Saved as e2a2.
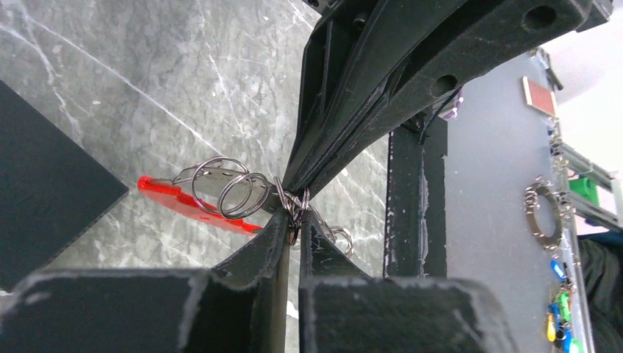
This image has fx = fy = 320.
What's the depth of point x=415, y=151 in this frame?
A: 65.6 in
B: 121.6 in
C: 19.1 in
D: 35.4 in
C
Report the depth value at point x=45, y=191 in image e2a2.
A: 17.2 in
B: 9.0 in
B
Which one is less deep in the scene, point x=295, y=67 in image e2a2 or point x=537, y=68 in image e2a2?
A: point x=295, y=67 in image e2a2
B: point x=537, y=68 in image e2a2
A
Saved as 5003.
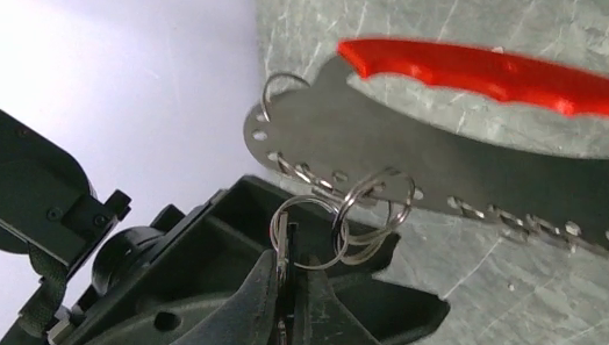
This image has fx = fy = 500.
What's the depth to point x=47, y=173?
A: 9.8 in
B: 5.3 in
A
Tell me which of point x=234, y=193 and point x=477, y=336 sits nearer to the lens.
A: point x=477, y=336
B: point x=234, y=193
B
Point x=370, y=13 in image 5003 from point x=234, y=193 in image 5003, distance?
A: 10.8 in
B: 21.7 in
A
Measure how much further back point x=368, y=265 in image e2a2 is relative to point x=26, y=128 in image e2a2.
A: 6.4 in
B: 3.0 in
A
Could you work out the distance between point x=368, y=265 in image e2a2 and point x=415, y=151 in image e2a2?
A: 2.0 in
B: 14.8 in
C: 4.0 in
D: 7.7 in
D
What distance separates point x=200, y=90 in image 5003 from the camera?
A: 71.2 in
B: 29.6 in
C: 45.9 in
B
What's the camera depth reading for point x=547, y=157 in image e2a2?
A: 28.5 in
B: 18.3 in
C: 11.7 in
A
